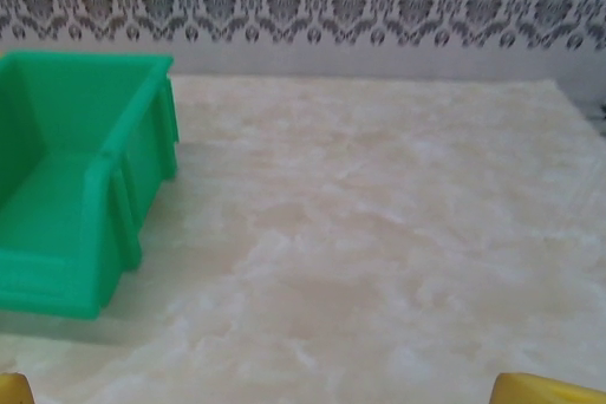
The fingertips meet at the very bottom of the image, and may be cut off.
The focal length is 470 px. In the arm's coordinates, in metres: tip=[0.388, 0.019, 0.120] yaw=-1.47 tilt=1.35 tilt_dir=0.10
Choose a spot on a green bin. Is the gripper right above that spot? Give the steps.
Green bin: pixel (13, 206)
Where the gripper would land: below the image
Gap right in the image ≈ -0.170 m
Gap up in the image ≈ 0.202 m
Image right, in the arm's axes = (cos(yaw), sin(yaw)) = (cos(-1.47), sin(-1.47)) = (0.101, -0.995)
Image up, in the arm's axes = (-sin(yaw), cos(yaw)) = (0.995, 0.101)
Move = gap right * image right + gap up * image up = -0.170 * (0.101, -0.995) + 0.202 * (0.995, 0.101) = (0.184, 0.190) m
New position = tip + move = (0.388, 0.019) + (0.184, 0.190) = (0.572, 0.209) m
Distance to move = sqrt(0.184^2 + 0.190^2) = 0.264 m
Lined up (within 0.02 m)? 0.264 >= 0.02, so no
